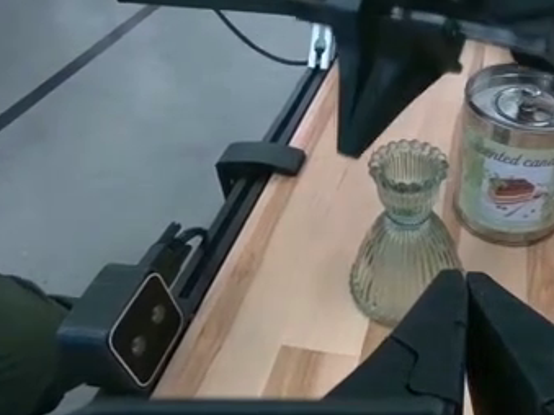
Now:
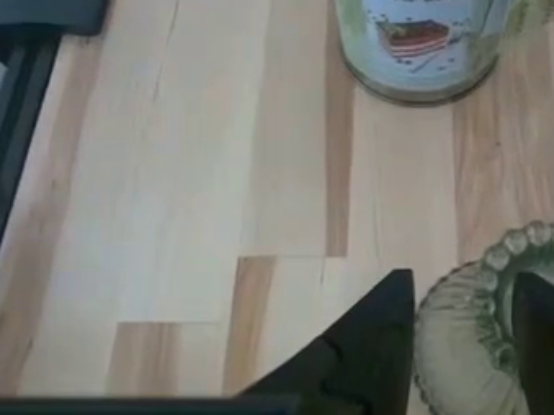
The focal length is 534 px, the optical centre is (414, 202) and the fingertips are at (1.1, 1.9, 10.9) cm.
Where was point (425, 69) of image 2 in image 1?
[515, 215]
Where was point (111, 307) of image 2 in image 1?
[278, 335]
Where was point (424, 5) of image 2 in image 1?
[522, 168]
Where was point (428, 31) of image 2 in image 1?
[522, 187]
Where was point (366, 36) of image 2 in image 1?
[480, 188]
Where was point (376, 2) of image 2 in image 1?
[493, 164]
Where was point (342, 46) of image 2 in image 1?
[456, 201]
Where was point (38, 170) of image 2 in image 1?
[242, 247]
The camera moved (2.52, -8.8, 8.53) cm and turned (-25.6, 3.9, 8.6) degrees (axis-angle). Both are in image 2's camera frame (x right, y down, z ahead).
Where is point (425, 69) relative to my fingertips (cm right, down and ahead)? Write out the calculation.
Match in image 1: (515, 215)
Lens distortion: small
Without the rotation = (515, 215) rotated by (25.6, -3.9, -8.6) degrees = (467, -51)
Disparity in y = -51 - 69 = -120 px
Pixels from centre = -51 - 202 = -253 px
Depth = (focal length * move down - pixels from centre * move ahead) / disparity = (534 * (-8.8) - (-253) * 8.53) / (-120) = (-4699.2 - (-2158.09)) / (-120) = -2541.11 / (-120) = 21.2 cm
Right of the camera = (x - centre x) * depth / focal length = (425 - 414) * 21.2 / 534 = 0.4 cm
Down from the camera = (y - centre y) * depth / focal length = (69 - 202) * 21.2 / 534 = -5.3 cm
Offset = (right, down, depth) - fingertips = (0.4, -5.3, 21.2) - (1.1, 1.9, 10.9) = (-0.7, -7.2, 10.3) cm
Is that point where the fingertips would close? no
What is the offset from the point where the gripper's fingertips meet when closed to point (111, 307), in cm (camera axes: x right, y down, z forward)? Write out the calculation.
Match in image 1: (278, 335)
Lens distortion: small
Without the rotation = (278, 335) rotated by (25.6, -3.9, -8.6) degrees = (244, 115)
Disparity in y = 115 - 307 = -192 px
Pixels from centre = 115 - 202 = -87 px
Depth = (focal length * move down - pixels from centre * move ahead) / disparity = (534 * (-8.8) - (-87) * 8.53) / (-192) = (-4699.2 - (-742.11)) / (-192) = -3957.09 / (-192) = 20.6 cm
Right of the camera = (x - centre x) * depth / focal length = (111 - 414) * 20.6 / 534 = -11.7 cm
Down from the camera = (y - centre y) * depth / focal length = (307 - 202) * 20.6 / 534 = 4.1 cm
Offset = (right, down, depth) - fingertips = (-11.7, 4.1, 20.6) - (1.1, 1.9, 10.9) = (-12.8, 2.2, 9.7) cm
Is that point where the fingertips would close? no
